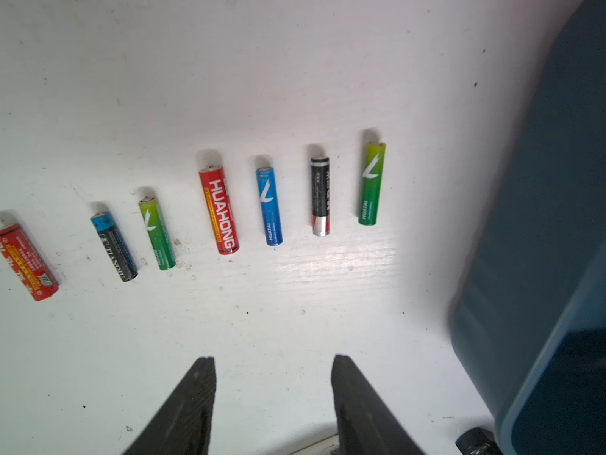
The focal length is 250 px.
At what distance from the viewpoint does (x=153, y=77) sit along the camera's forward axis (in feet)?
0.396

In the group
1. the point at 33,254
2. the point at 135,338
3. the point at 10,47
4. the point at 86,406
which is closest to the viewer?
the point at 10,47

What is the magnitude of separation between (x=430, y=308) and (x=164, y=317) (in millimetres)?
192

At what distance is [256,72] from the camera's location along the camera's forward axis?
125 millimetres

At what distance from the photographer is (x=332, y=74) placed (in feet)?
0.423

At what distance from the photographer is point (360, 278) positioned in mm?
177

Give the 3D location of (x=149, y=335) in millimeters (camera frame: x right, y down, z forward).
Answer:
(-117, 76, 182)

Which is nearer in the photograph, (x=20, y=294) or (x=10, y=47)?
(x=10, y=47)

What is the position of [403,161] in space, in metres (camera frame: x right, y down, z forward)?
(0.055, -0.035, 0.149)

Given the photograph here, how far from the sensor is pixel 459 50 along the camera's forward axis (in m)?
0.131

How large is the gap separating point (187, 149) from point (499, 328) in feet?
0.632

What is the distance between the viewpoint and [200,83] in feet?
0.406

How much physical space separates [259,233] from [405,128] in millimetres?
99

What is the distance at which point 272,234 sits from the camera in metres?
0.149

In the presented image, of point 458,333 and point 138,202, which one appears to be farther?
point 458,333

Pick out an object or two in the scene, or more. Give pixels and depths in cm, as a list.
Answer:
- box (564, 235): 12.1 cm

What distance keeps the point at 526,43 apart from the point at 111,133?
213mm

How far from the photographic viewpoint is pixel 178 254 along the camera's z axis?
15.9 centimetres
